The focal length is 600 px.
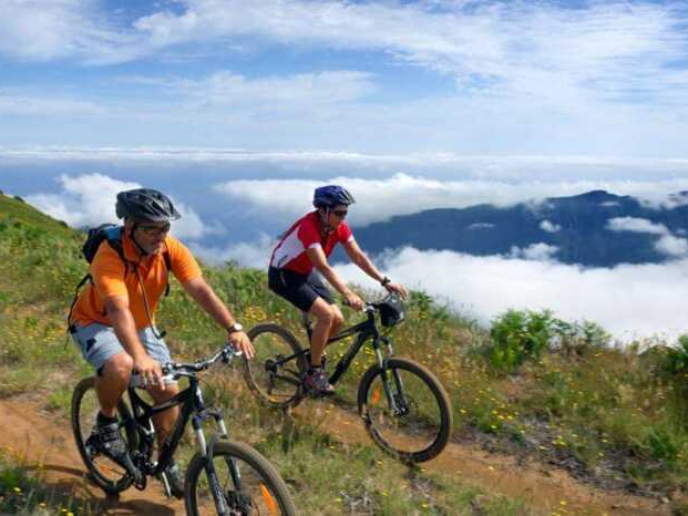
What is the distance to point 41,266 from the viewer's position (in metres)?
13.1

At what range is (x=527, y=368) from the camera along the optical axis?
27.9 ft

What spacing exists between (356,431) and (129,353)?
380cm

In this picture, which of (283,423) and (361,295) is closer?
(283,423)

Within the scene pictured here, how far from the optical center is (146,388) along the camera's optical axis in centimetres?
429

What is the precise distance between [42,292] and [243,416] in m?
6.62

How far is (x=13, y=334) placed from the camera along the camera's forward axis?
8.95 meters

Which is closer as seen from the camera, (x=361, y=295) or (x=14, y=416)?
(x=14, y=416)

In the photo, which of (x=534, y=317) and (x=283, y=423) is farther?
(x=534, y=317)

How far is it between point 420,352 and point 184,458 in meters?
4.30

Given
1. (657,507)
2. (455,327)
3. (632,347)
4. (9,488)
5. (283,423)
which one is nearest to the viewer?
(9,488)

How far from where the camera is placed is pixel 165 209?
14.0ft

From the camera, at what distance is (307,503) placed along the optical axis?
5.14 m

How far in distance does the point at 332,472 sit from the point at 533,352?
430cm

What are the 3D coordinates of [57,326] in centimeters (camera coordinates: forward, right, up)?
(971, -467, -111)

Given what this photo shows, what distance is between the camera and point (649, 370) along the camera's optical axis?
26.5 feet

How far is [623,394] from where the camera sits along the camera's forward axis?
7.39 metres

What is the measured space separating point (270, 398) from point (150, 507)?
2.82m

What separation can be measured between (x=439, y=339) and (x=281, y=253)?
3773mm

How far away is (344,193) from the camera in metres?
6.61

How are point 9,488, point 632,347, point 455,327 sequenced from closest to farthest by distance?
point 9,488, point 632,347, point 455,327

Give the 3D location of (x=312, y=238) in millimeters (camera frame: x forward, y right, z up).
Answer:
(6720, -346, 215)

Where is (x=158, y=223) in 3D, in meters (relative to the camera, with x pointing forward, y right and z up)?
(4.21, -1.30, 0.24)
